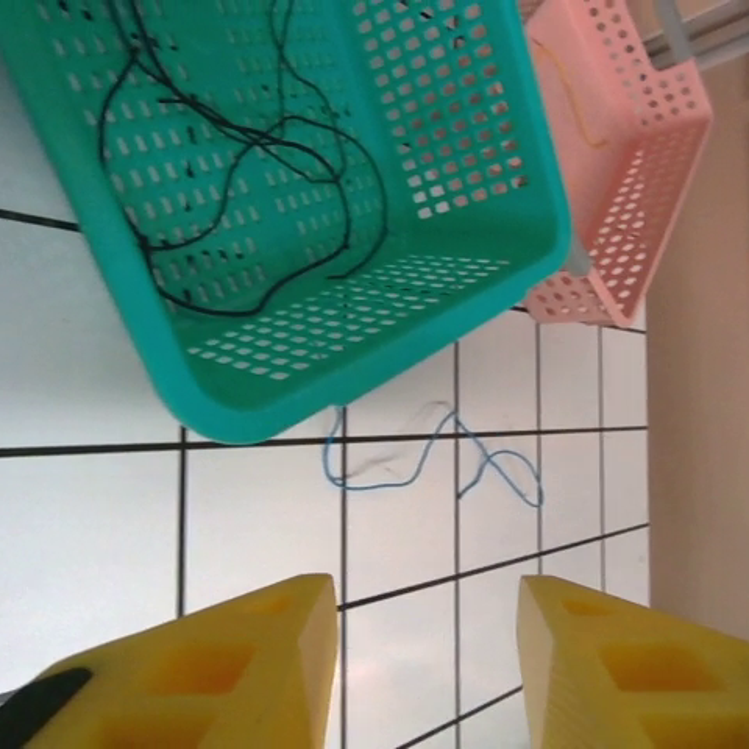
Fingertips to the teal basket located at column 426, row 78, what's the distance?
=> Around 348 millimeters to the teal basket.
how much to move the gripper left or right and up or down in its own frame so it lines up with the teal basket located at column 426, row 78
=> It's 2 millimeters to the right and 69 millimeters up in the gripper's frame.
